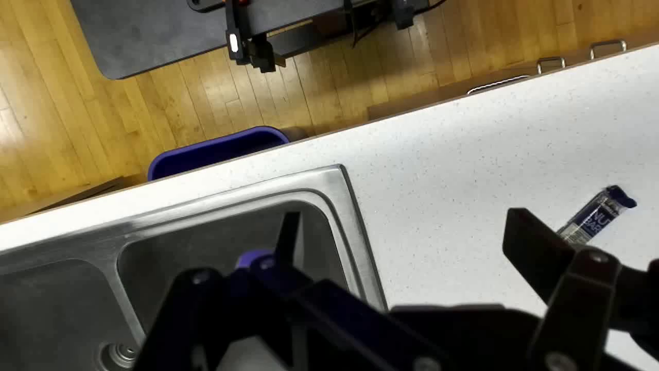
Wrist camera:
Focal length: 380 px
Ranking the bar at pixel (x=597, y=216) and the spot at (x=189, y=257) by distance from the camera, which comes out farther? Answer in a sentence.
Between the bar at pixel (x=597, y=216) and the spot at (x=189, y=257), the more distant from the lens is the spot at (x=189, y=257).

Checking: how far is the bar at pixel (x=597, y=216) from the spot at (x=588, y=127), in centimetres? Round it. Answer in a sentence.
The Euclidean distance from the bar at pixel (x=597, y=216) to the spot at (x=588, y=127) measures 12 cm.

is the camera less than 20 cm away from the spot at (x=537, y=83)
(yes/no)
no

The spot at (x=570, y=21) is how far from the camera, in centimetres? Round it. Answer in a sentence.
From where the picture was taken, the spot at (x=570, y=21) is about 122 cm away.

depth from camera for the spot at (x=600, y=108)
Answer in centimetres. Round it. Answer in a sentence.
From the lens, the spot at (x=600, y=108) is about 49 cm away.

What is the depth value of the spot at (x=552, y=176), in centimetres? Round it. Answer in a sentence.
From the viewpoint of this photo, the spot at (x=552, y=176) is 51 cm away.

